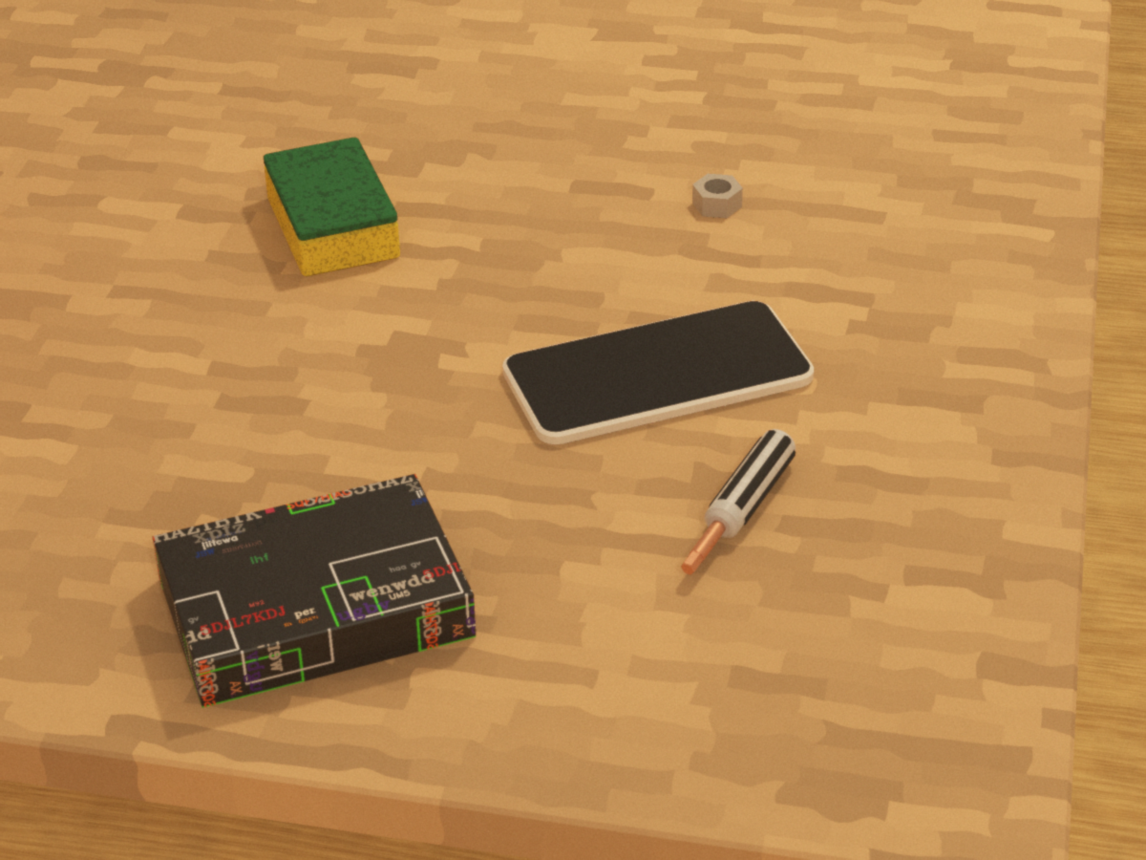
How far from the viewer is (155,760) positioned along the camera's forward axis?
1.045 m

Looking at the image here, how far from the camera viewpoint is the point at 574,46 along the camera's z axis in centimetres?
153.3

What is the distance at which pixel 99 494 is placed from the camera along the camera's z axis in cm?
118.7

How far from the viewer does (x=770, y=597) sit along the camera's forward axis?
112.1 cm

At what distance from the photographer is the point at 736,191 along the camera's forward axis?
137.2 centimetres

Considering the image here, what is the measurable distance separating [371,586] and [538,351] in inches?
8.73

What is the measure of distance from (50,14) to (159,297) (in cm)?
34.9

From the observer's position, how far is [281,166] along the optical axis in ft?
4.482

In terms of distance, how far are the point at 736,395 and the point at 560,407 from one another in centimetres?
9.4

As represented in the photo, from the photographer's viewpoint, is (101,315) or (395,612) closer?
(395,612)

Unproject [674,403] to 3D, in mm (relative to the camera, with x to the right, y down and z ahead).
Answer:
(53, -14, 1225)

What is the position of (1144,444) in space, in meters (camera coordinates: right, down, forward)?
(0.604, 0.016, 2.471)

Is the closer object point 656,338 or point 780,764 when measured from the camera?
point 780,764

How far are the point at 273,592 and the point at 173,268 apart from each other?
320 mm

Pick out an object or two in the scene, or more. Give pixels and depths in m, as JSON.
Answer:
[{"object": "box", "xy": [312, 589], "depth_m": 1.087}, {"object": "nut", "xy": [717, 195], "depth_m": 1.369}]

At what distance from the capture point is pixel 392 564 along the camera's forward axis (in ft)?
3.609

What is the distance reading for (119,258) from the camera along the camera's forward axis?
4.430ft

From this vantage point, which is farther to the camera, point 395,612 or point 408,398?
point 408,398
